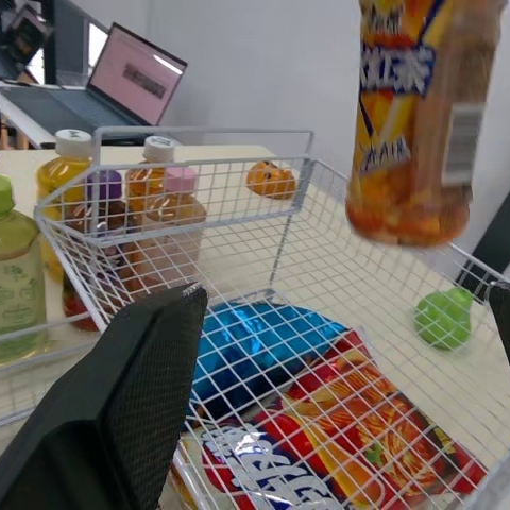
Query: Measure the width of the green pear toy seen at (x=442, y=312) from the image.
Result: Around 7.0 centimetres.
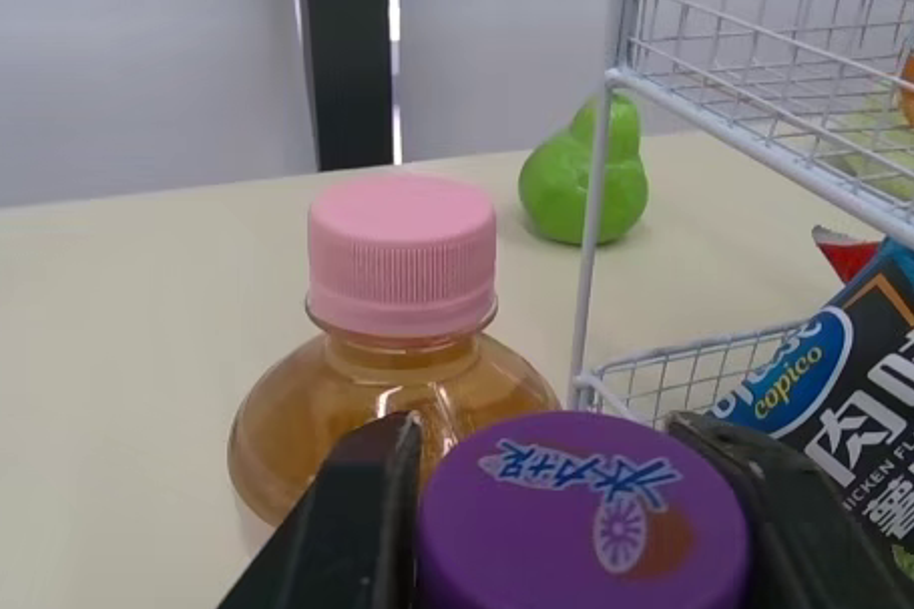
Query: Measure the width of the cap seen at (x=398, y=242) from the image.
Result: Around 2.6 centimetres.
